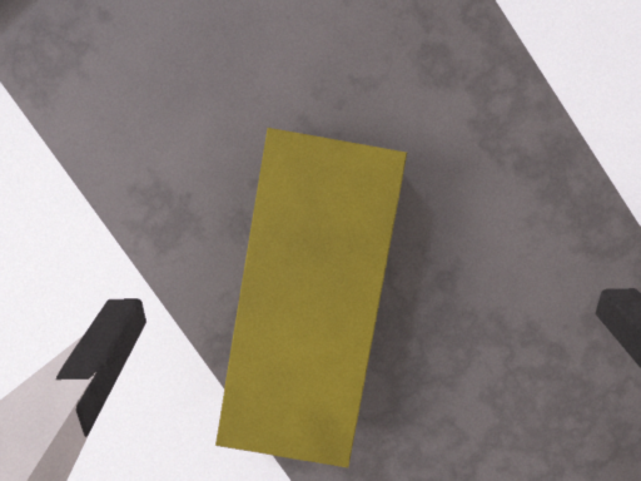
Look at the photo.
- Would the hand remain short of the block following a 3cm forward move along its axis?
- Yes.
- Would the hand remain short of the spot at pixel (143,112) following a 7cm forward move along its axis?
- Yes.
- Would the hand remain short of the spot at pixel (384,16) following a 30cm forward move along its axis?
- No.
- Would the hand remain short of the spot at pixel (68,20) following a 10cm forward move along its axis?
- Yes.
